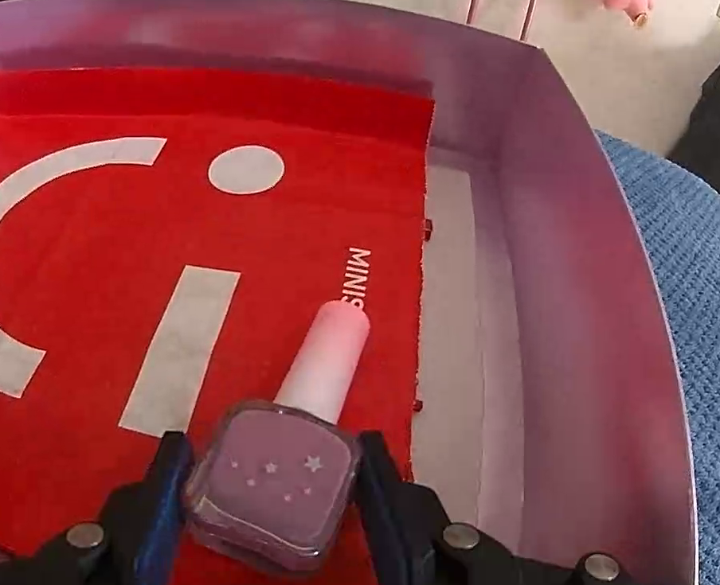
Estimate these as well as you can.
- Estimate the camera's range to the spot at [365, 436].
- 0.115 meters
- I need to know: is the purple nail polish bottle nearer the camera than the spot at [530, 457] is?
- yes
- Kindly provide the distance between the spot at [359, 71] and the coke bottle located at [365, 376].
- I don't see the coke bottle anywhere in the frame.
